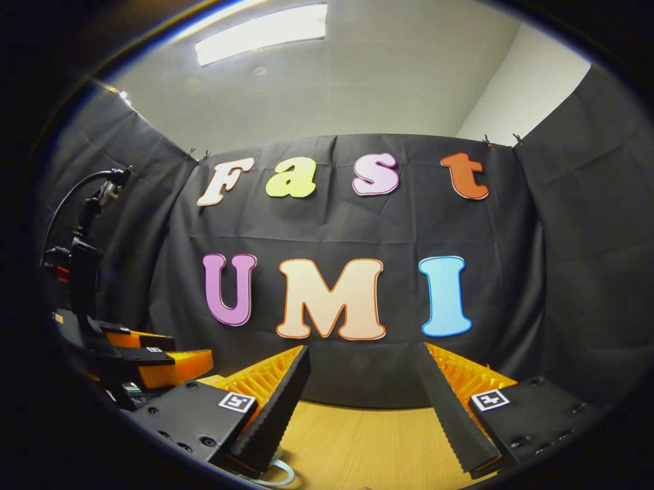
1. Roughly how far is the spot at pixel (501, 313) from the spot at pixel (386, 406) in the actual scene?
592 mm
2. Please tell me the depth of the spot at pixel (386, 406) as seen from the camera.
570 mm
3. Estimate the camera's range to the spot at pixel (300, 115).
2167 mm
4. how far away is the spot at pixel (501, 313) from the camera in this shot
571 mm
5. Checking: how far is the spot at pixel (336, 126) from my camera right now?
2346 mm
